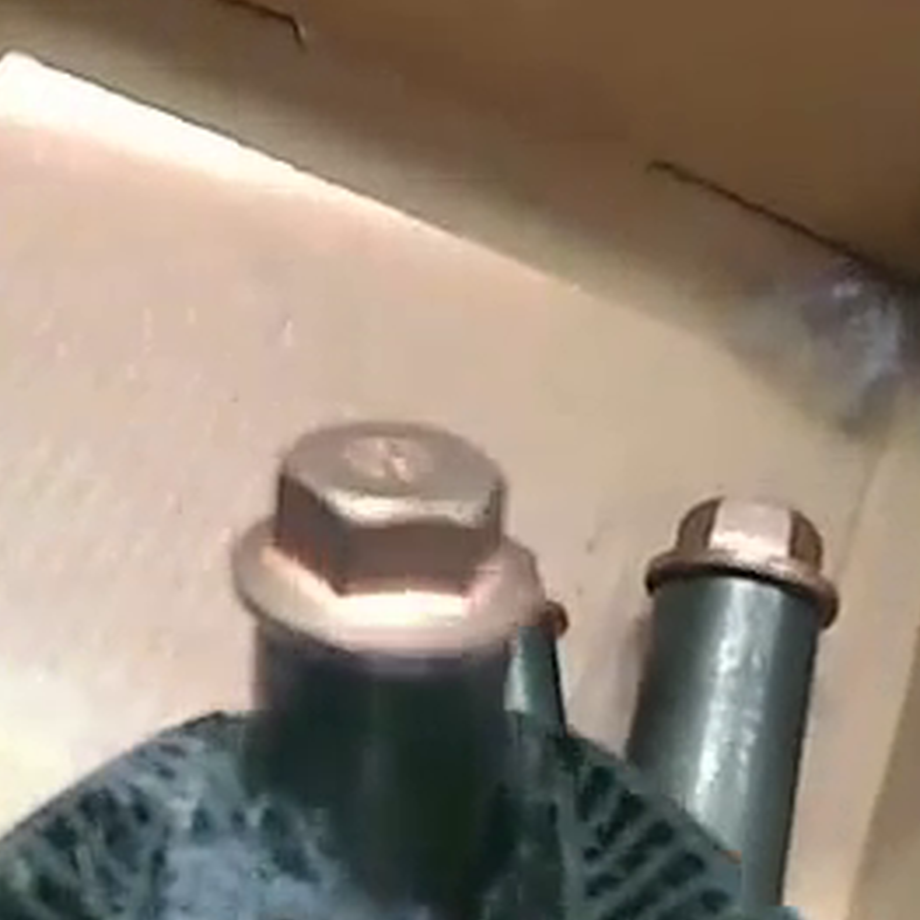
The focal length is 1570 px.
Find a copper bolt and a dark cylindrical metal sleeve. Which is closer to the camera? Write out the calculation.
Copper bolt: at (386, 554), depth ≈ 9.7 cm
Dark cylindrical metal sleeve: at (718, 722), depth ≈ 15.7 cm
Comparison: 9.7 < 15.7
Answer: copper bolt
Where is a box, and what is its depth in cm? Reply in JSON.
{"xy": [106, 54], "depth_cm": 20.7}
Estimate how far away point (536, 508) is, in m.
0.185
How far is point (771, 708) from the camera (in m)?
0.158
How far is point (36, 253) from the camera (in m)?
0.194
